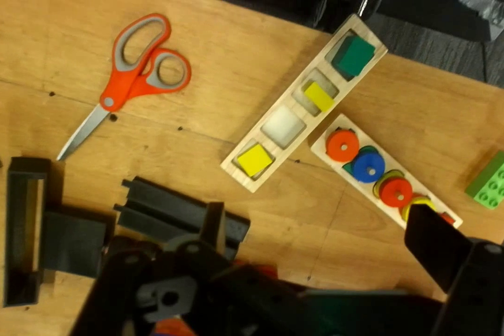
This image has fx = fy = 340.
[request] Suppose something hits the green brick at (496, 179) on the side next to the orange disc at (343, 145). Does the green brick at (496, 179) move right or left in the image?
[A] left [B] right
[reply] [B] right
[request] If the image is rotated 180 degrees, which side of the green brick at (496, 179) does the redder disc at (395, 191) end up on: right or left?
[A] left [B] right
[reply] [B] right
